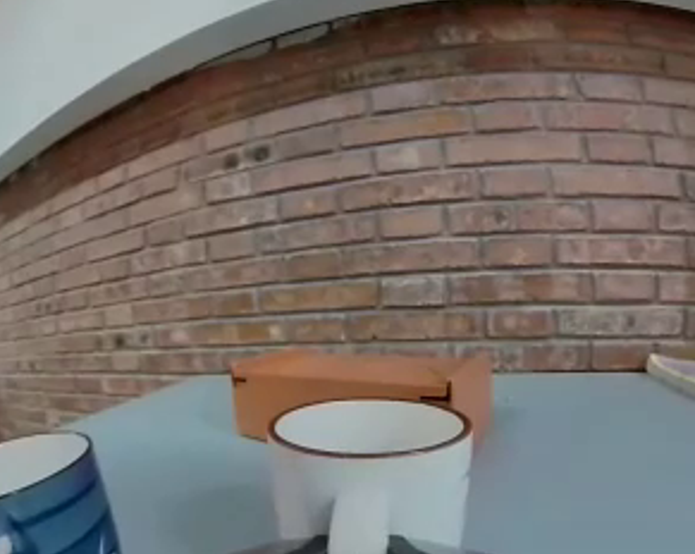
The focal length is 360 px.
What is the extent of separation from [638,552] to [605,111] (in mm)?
648

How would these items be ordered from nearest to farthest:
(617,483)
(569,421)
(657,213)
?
(617,483), (569,421), (657,213)

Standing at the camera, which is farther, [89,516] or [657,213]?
[657,213]

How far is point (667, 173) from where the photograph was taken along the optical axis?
0.492 meters

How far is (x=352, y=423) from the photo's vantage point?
0.138m

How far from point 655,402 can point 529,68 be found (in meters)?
0.557

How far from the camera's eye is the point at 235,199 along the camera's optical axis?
720 millimetres

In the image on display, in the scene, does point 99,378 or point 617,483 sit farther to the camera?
point 99,378

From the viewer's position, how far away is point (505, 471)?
0.787 ft

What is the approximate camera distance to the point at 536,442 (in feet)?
0.937

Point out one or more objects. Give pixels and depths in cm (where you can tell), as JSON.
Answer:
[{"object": "blue cup", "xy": [32, 507], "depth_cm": 8.4}, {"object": "white cup", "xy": [371, 454]}]

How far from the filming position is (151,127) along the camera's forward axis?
79.8cm

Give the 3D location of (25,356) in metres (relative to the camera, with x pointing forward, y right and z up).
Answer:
(0.973, -1.103, -0.212)

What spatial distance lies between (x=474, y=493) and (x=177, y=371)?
72.4cm

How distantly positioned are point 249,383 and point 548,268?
1.596ft

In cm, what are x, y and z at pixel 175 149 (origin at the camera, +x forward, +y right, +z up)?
(77.3, -37.7, 29.6)

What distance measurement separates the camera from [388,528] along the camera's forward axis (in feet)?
0.285

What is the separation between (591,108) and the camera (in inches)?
21.06
